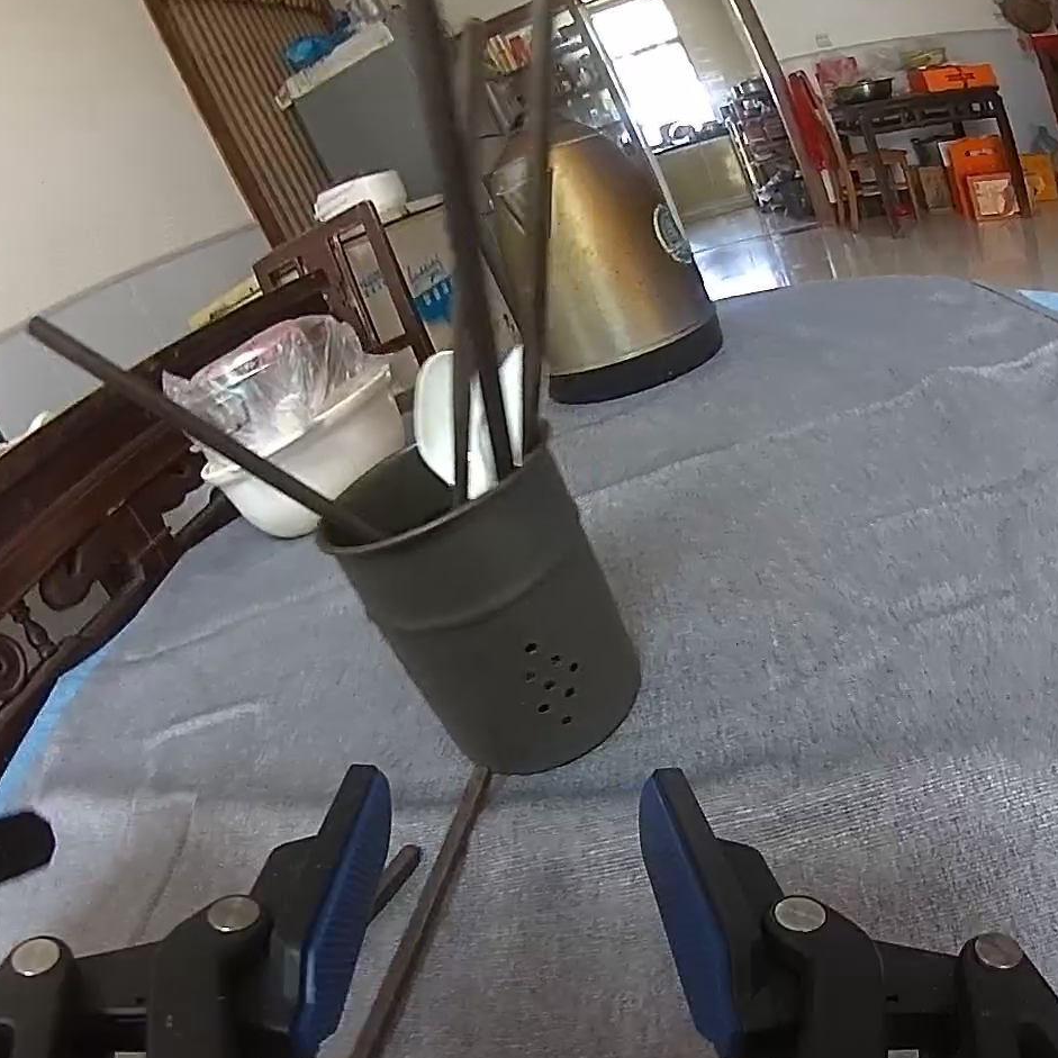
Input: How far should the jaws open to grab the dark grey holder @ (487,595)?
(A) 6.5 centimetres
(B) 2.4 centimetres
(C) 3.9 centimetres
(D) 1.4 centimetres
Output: (A)
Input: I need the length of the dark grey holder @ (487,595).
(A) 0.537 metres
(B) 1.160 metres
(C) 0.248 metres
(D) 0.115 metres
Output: (D)
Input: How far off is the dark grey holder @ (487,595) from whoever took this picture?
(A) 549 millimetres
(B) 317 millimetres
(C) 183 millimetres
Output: (C)
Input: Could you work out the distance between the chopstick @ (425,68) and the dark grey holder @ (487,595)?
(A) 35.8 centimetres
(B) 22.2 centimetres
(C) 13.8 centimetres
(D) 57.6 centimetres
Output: (C)
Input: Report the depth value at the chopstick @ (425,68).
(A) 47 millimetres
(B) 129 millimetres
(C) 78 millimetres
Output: (B)
